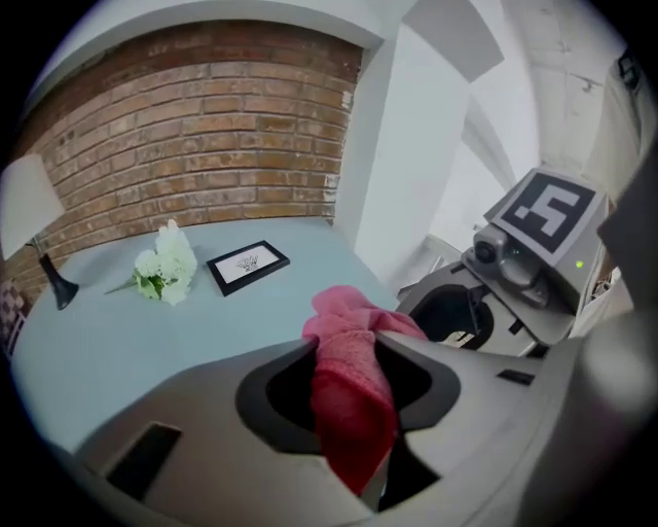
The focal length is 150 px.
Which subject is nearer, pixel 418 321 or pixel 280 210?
pixel 418 321

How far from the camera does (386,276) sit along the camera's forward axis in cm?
75.1

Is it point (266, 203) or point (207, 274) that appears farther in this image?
point (266, 203)

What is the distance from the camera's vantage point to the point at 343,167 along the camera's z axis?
0.527 meters

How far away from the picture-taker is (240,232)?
0.421m

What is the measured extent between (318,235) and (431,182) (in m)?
0.487

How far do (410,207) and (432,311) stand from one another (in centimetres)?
52.9

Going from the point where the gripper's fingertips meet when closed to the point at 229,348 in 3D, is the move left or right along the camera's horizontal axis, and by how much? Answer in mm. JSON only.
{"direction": "left", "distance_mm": 156}

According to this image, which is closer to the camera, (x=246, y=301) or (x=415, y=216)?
(x=246, y=301)

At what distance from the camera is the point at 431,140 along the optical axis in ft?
1.336

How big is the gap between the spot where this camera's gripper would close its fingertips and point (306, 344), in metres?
0.034

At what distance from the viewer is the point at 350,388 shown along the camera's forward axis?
72 millimetres

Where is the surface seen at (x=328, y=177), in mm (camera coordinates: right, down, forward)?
(-32, -311, 547)

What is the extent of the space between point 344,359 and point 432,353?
0.048 m

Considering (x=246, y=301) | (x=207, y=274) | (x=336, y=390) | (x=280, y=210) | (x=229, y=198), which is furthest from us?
(x=280, y=210)

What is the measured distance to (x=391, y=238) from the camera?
1.975ft

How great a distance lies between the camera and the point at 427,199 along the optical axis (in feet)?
1.839

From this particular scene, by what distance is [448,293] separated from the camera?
4.48 inches

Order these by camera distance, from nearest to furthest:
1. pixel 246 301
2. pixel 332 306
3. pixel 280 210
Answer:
1. pixel 332 306
2. pixel 246 301
3. pixel 280 210

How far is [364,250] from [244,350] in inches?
19.34

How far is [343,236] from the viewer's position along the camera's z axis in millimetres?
604

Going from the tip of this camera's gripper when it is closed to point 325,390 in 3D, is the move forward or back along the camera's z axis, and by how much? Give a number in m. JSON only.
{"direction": "back", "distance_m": 0.034}

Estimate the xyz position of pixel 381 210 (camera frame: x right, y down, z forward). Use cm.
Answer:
(15.2, -16.6, 50.1)

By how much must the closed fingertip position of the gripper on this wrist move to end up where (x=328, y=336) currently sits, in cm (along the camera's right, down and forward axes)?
(-1.4, -0.4, -1.6)

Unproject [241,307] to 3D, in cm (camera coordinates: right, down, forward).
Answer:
(-16.1, 8.0, 22.9)

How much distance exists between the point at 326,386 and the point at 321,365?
13 millimetres

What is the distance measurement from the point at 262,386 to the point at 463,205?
5.035 ft
